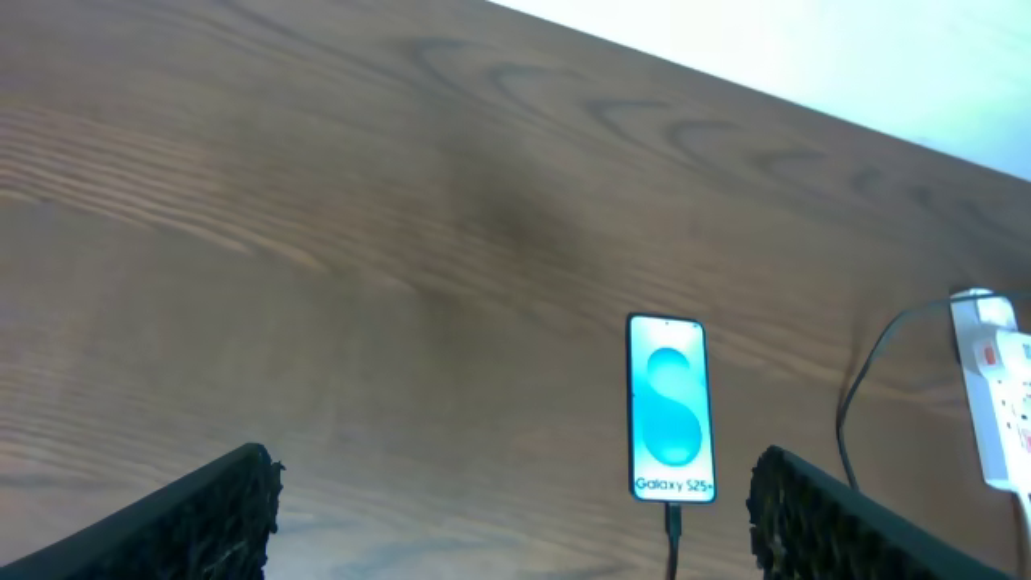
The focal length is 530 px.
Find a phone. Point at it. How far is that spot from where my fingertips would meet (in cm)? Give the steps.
Where the fingertips would meet: at (514, 475), depth: about 9.5 cm
Phone: at (667, 356), depth: about 47.1 cm
Ahead = object depth - fingertip depth = 47.1 - 9.5 = 37.6 cm
Right of the fingertips: about 13.4 cm
Down from the fingertips: about 2.6 cm
Distance = sqrt(ahead^2 + right^2 + down^2) = sqrt(37.6^2 + 13.4^2 + 2.6^2) = 40.0 cm
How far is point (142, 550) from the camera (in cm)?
6.3
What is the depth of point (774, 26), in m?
0.557
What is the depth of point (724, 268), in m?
0.529
